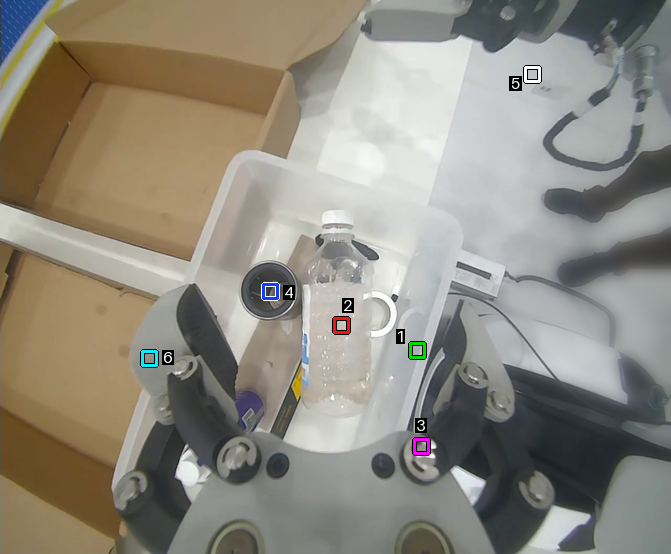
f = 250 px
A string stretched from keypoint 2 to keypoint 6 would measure 13.9 centimetres.
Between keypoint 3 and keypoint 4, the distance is 20.2 centimetres.
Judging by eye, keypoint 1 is 20.1 centimetres from the camera.
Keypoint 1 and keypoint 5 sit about 172.7 centimetres from each other.
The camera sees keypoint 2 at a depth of 20.6 centimetres.
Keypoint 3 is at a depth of 6.0 centimetres.
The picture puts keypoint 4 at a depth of 24.2 centimetres.
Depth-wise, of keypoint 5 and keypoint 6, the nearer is keypoint 6.
